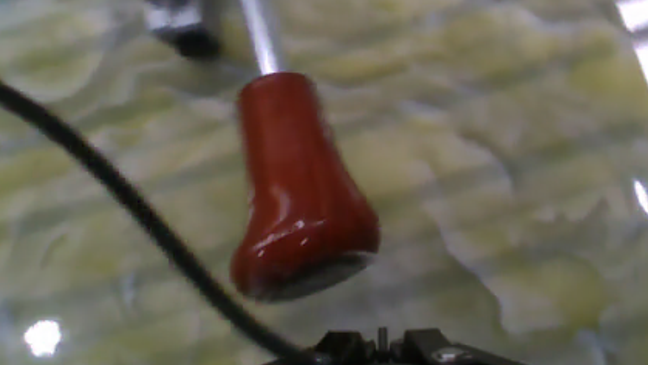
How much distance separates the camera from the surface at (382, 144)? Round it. 32cm
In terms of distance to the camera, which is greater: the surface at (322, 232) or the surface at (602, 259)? The surface at (602, 259)
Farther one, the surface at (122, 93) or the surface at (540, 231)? The surface at (122, 93)
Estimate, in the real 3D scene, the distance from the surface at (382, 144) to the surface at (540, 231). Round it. 8cm
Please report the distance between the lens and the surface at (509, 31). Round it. 32cm
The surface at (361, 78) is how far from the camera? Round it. 33cm
